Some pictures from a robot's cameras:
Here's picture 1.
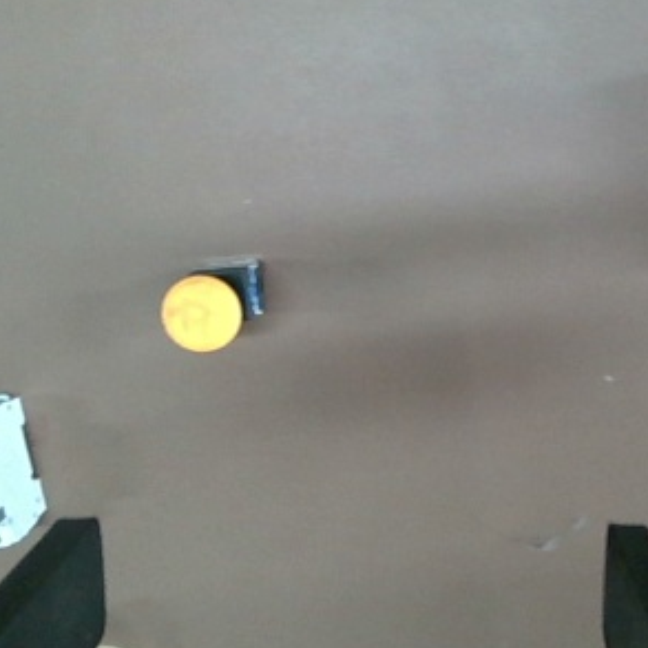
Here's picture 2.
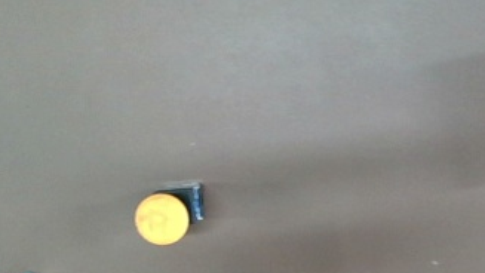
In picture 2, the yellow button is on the left.
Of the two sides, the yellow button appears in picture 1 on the left.
